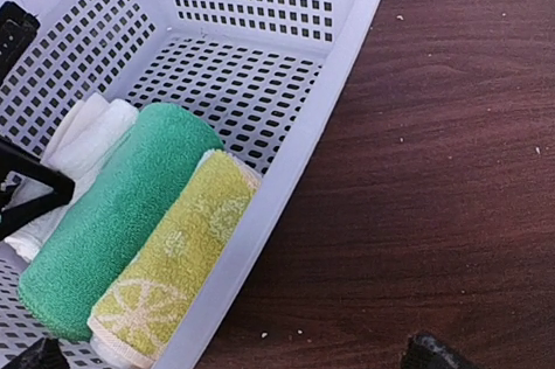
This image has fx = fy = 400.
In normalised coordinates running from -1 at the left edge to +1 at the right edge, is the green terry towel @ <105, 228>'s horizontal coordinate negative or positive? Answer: Negative
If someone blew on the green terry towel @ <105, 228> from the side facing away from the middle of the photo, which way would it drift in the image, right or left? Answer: Right
